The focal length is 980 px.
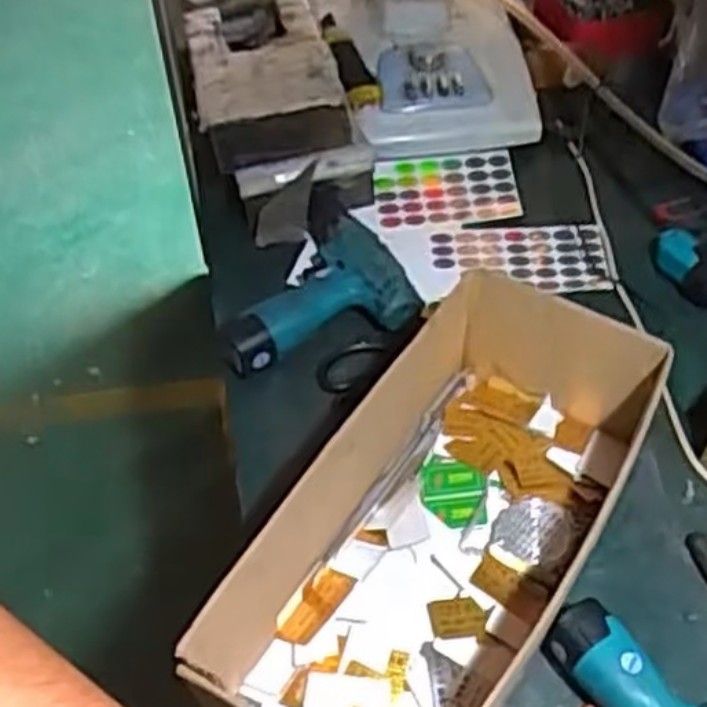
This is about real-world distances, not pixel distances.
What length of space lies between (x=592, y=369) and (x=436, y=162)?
0.39 meters

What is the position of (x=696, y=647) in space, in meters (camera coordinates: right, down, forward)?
(0.286, 0.242, 0.766)

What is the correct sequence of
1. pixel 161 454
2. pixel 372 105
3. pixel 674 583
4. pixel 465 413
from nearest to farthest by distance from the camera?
pixel 674 583, pixel 465 413, pixel 372 105, pixel 161 454

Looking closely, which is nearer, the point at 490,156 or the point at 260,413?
the point at 260,413

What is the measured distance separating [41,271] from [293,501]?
144.1 cm

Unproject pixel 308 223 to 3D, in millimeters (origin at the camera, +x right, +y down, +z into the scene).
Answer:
(-45, -130, 1075)

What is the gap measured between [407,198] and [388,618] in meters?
0.54

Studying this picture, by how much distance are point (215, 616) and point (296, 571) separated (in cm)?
11.3

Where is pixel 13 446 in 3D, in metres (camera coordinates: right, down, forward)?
(-0.598, 0.172, 1.777)

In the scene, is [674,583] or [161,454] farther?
[161,454]

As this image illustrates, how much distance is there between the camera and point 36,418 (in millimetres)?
1875

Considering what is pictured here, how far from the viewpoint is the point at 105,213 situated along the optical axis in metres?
2.09

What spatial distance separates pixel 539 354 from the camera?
863 mm

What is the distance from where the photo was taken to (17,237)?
2050 millimetres

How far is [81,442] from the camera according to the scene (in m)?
1.77

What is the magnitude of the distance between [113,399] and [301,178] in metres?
0.94

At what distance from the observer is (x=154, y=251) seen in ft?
6.72

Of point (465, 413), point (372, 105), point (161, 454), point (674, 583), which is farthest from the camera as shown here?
point (161, 454)

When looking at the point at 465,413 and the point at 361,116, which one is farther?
the point at 361,116

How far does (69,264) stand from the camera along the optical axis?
6.670 feet

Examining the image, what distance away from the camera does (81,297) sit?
1.96m

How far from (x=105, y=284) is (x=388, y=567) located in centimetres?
136.8

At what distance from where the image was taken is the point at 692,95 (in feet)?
3.79
